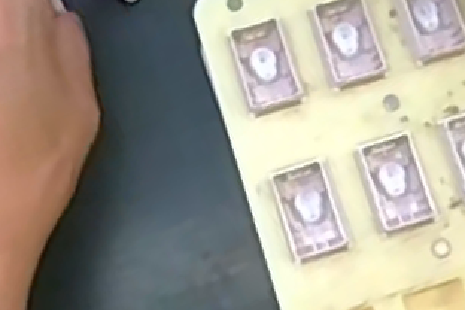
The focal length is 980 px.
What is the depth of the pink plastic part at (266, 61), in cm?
35.9
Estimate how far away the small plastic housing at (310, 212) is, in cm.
34.6
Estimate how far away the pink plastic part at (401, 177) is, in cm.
35.1
